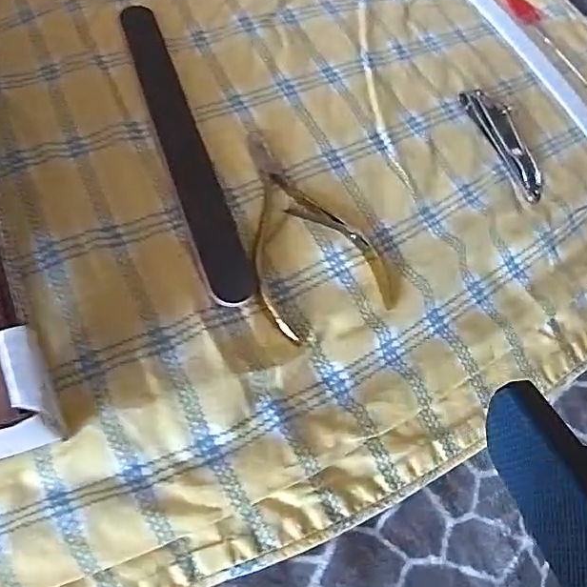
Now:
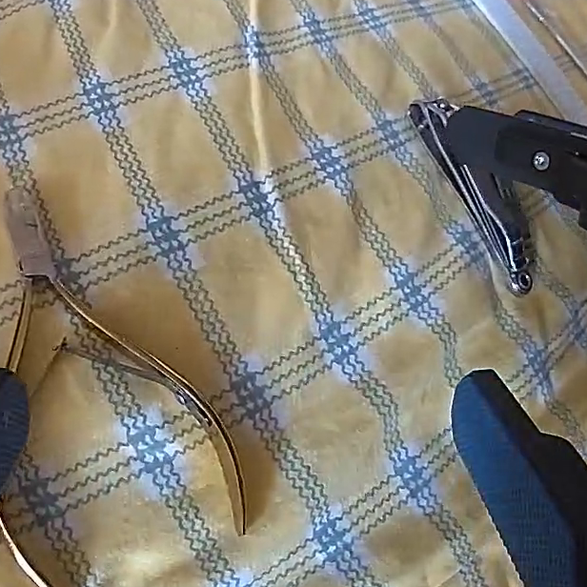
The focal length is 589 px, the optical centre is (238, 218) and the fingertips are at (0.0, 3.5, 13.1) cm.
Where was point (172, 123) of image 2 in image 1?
[328, 102]
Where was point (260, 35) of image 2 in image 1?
[369, 54]
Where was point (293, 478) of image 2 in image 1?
[413, 282]
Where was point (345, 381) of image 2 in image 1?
[435, 237]
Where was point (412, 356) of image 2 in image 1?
[471, 224]
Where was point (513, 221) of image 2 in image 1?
[527, 161]
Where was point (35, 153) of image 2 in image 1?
[256, 115]
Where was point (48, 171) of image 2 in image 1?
[265, 124]
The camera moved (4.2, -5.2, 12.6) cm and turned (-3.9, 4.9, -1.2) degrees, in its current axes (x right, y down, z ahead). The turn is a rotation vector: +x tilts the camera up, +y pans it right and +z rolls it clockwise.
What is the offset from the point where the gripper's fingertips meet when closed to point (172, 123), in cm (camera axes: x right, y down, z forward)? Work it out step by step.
Match in image 1: (328, 102)
Lens distortion: small
Corrected for the turn = (328, 102) rotated by (3.9, -4.9, 1.2) degrees = (281, 62)
Disparity in x = 281 - 172 = 109 px
Pixels from centre = 281 - 238 = 43 px
Depth = (focal length × move right - pixels from centre × move ahead) / disparity = (589 × 4.2 - 43 × 12.6) / 109 = (2473.8 - 541.8) / 109 = 1932 / 109 = 17.7 cm
Right of the camera = (x - centre x) × depth / focal length = (172 - 238) × 17.7 / 589 = -2.0 cm
Down from the camera = (y - centre y) × depth / focal length = (123 - 218) × 17.7 / 589 = -2.9 cm
From the fingertips = (right, down, depth) - fingertips = (-2.0, -2.9, 17.7) - (0.0, 3.5, 13.1) = (-2.0, -6.4, 4.6) cm
Is that point where the fingertips would close? no
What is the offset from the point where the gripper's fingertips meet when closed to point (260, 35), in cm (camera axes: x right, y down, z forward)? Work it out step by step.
Match in image 1: (369, 54)
Lens distortion: too large to triangulate
Depth by eye ≈ 19.3 cm
Right of the camera ≈ 0.8 cm
Down from the camera ≈ -6.2 cm
From the fingertips = (right, down, depth) - fingertips = (0.8, -6.2, 19.3) - (0.0, 3.5, 13.1) = (0.8, -9.7, 6.2) cm
Is that point where the fingertips would close? no
